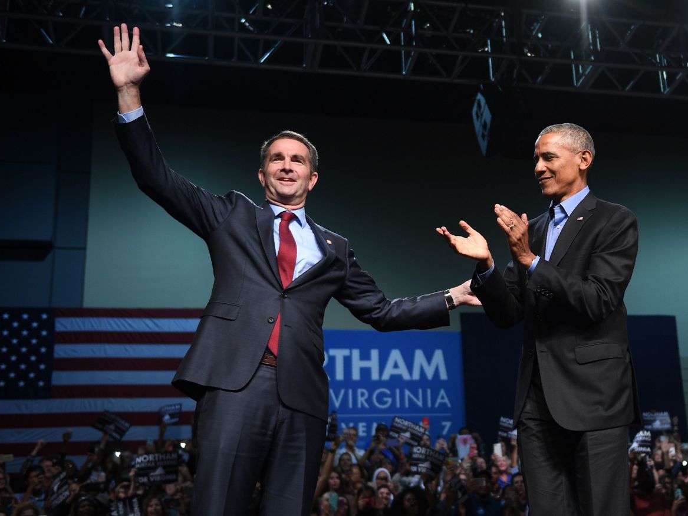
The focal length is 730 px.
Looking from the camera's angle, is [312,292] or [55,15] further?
[55,15]

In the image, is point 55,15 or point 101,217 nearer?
point 55,15

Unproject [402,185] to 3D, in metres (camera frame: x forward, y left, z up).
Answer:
(11.12, -0.89, 1.10)

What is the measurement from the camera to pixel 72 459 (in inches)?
354

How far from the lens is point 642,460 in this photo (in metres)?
6.69

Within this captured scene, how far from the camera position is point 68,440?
8920 millimetres

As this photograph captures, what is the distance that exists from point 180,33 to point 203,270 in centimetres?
326

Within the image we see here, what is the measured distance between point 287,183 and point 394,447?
251 inches

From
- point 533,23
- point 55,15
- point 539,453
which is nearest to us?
point 539,453

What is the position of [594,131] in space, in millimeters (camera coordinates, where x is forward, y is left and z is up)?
(11768, -4035, 2031)

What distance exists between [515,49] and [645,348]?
193 inches

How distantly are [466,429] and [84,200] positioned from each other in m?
5.99

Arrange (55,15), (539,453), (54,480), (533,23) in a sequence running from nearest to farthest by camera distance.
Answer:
(539,453), (54,480), (55,15), (533,23)

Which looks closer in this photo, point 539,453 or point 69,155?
point 539,453

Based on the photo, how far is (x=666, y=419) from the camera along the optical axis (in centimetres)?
908

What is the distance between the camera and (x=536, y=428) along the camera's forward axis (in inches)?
81.5

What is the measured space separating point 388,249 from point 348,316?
3.83ft

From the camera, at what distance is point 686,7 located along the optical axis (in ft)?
27.4

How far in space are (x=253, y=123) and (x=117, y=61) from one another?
905 cm

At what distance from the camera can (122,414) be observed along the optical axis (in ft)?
30.5

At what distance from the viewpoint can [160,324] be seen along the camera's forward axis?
9768mm

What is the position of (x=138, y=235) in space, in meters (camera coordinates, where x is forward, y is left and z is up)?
(10.21, 2.85, 0.31)

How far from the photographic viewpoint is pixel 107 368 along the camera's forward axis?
31.1 ft
